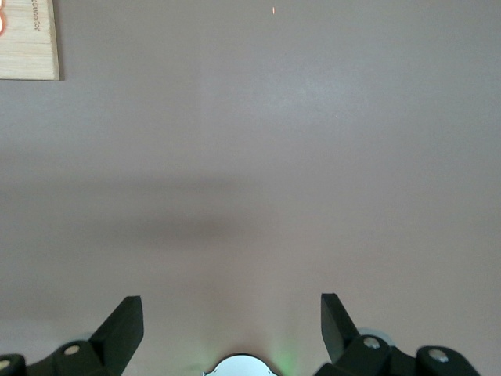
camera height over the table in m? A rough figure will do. 0.61
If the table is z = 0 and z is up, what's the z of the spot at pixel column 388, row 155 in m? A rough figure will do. 0.00
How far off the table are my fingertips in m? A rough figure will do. 0.47
